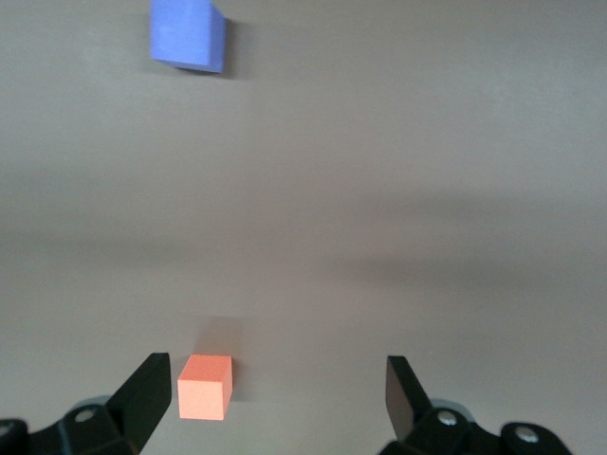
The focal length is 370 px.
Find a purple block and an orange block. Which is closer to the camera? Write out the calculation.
Purple block: pixel (188, 32), depth ≈ 36.5 cm
Orange block: pixel (206, 387), depth ≈ 48.8 cm
Compare the depths: 36.5 < 48.8
Closer to the camera: purple block
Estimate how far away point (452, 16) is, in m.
0.413
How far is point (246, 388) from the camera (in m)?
0.556
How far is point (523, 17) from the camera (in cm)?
41.3
